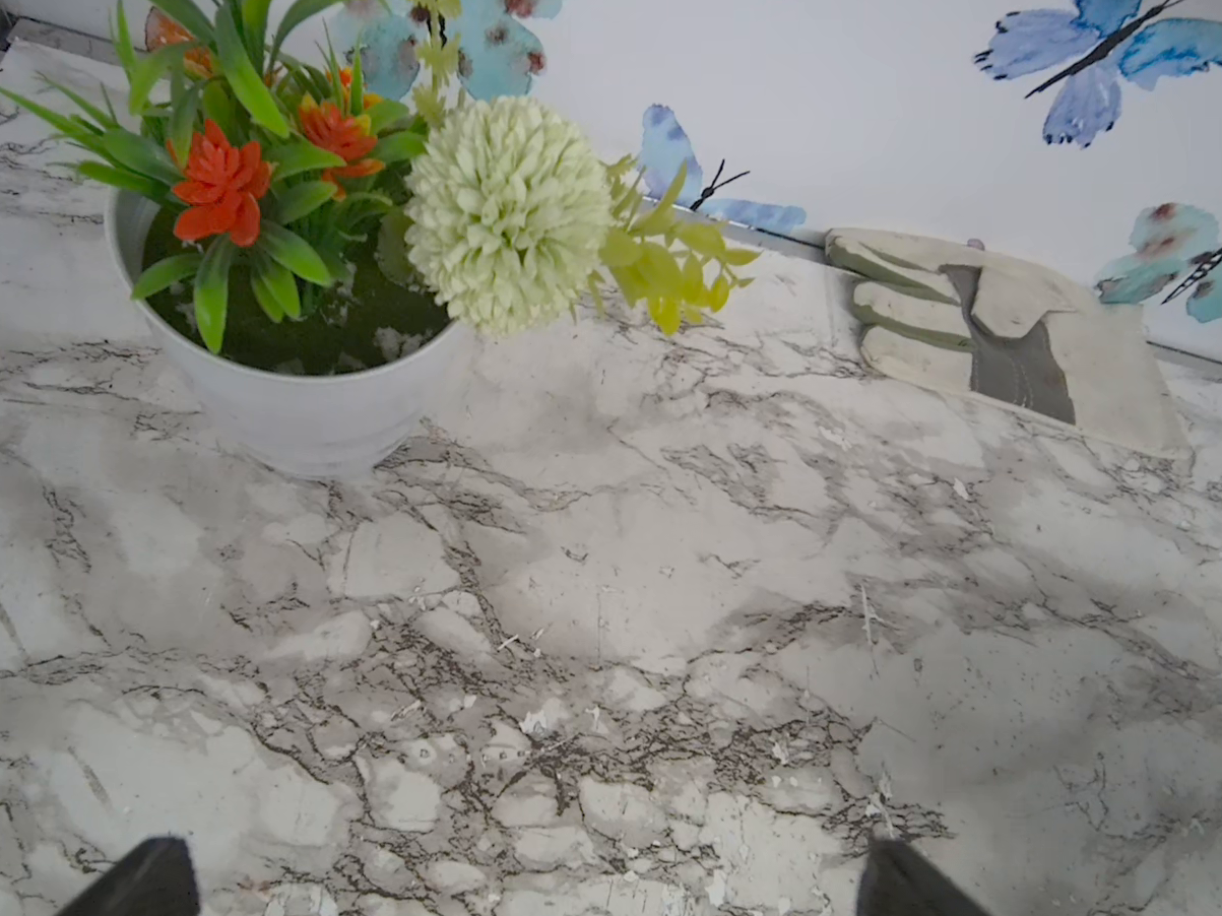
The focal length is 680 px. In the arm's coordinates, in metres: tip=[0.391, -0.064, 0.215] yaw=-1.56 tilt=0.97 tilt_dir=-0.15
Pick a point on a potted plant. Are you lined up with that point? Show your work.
Potted plant: pixel (314, 385)
Where the gripper would land if lowered straight down: (395, 863)
Gap right in the image ≈ -0.046 m
Gap up in the image ≈ 0.125 m
Image right, in the arm's axes = (cos(yaw), sin(yaw)) = (cos(-1.56), sin(-1.56)) = (0.011, -1.000)
Image up, in the arm's axes = (-sin(yaw), cos(yaw)) = (1.000, 0.011)
Move = gap right × image right + gap up × image up = -0.046 × (0.011, -1.000) + 0.125 × (1.000, 0.011) = (0.124, 0.047) m
Target = tip + move = (0.391, -0.064) + (0.124, 0.047) = (0.515, -0.017) m
Distance to move = √(0.124² + 0.047²) = 0.133 m
Lined up (within 0.02 m)? 0.133 ≥ 0.02, so no
